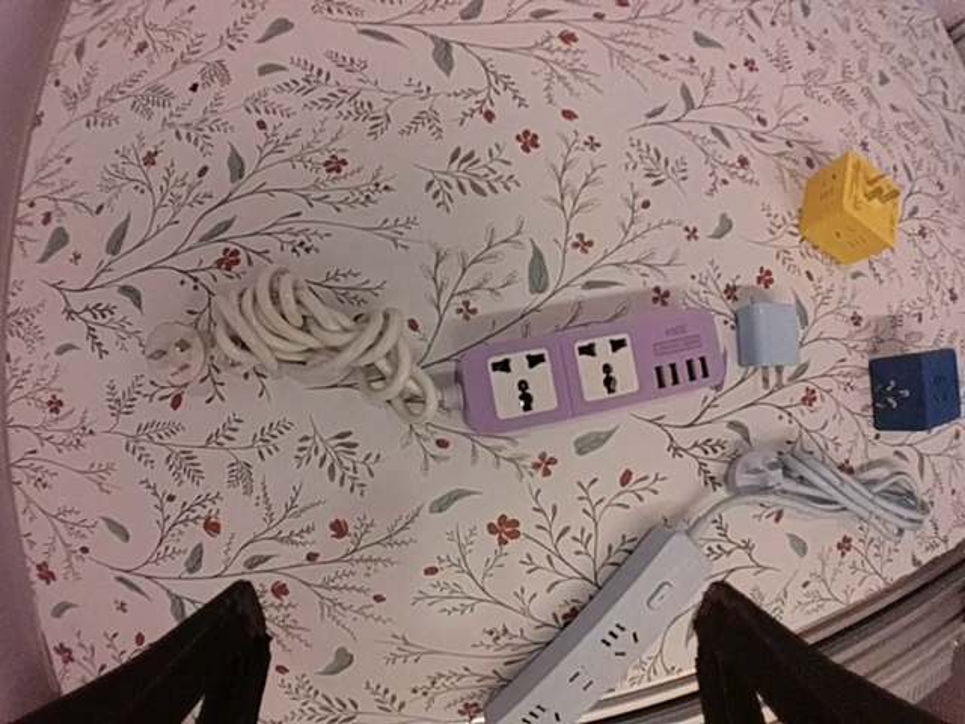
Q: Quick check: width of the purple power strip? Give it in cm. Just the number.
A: 4.8
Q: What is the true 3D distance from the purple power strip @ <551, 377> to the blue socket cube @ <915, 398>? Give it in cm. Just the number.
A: 29.4
